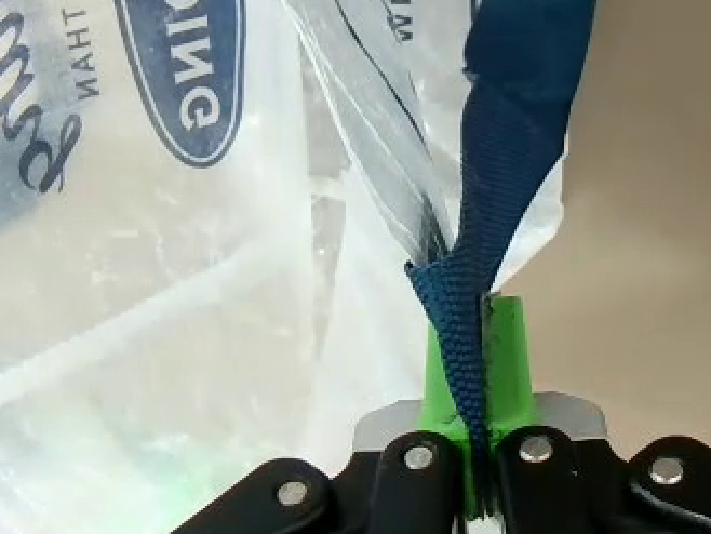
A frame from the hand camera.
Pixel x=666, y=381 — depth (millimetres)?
327 mm
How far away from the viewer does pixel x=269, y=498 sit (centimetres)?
10.4 cm
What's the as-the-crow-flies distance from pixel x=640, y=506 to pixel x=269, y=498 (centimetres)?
5.0 cm
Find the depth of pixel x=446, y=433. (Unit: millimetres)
116 mm
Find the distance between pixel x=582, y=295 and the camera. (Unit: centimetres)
33.0 cm
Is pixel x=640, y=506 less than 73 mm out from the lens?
no
